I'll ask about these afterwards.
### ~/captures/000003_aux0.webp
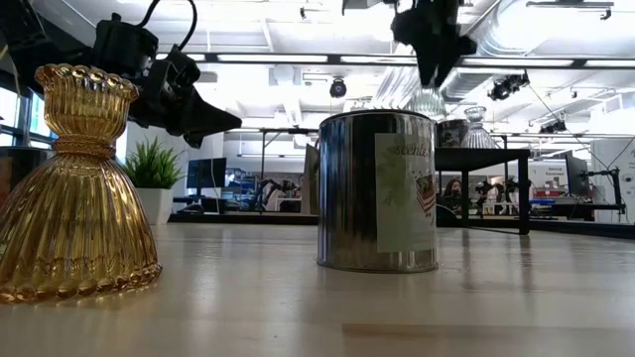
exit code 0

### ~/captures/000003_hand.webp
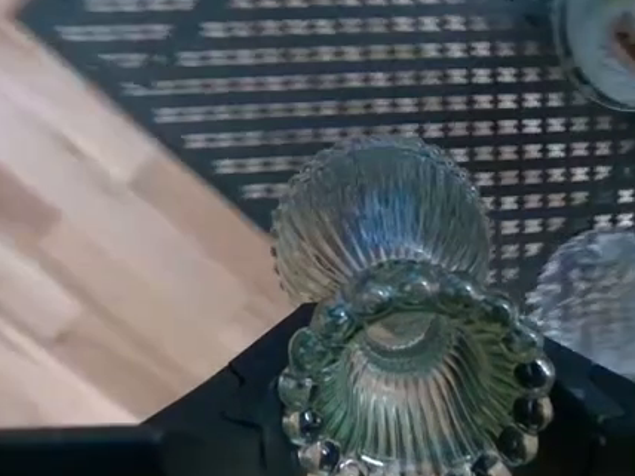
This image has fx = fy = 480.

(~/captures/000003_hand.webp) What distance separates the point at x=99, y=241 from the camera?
35.3 centimeters
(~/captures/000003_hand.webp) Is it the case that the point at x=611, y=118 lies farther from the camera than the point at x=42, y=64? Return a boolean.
False
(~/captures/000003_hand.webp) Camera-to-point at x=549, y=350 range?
7.8 centimeters
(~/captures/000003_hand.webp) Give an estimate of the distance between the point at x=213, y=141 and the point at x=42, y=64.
20.5 centimeters
